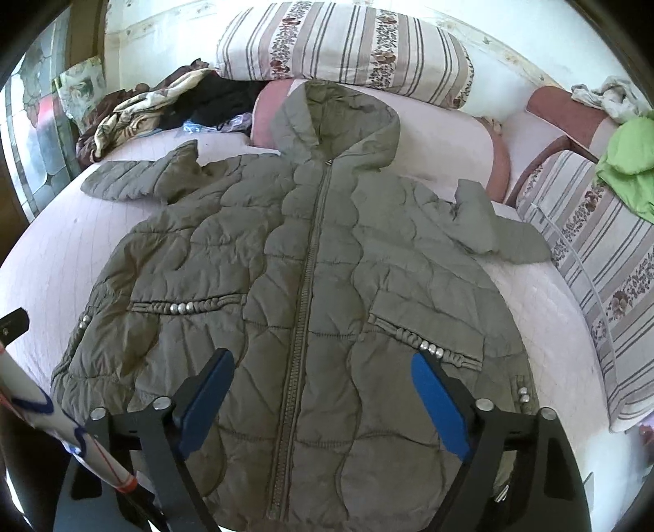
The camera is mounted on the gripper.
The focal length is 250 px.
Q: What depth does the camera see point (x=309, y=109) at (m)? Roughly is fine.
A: Around 0.46 m.
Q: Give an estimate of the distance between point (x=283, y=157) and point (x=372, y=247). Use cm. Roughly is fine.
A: Straight line: 31 cm.
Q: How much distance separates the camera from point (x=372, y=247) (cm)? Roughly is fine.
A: 32 cm or so.
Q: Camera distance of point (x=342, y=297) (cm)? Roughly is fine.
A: Approximately 26 cm.
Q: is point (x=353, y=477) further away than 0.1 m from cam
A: Yes
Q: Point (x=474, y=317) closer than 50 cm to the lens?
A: Yes
